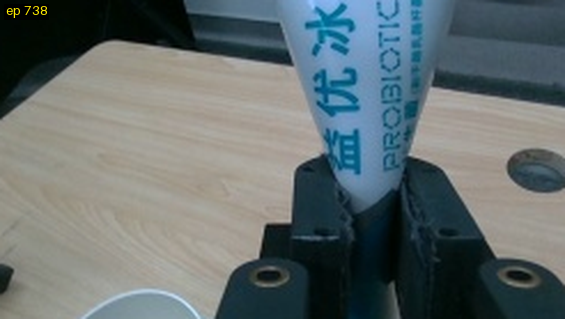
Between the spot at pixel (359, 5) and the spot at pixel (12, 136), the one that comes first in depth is the spot at pixel (359, 5).
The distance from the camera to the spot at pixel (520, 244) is 0.336 m.
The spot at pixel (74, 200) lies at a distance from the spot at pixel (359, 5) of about 0.439 m.
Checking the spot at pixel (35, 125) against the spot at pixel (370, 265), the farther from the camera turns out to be the spot at pixel (35, 125).
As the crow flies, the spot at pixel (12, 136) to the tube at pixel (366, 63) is 0.564 m.
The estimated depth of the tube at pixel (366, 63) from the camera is 0.077 m.
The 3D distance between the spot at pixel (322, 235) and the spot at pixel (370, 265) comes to 0.022 m.
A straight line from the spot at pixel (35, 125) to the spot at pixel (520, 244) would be 0.497 m long.
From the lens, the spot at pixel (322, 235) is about 0.076 m away.
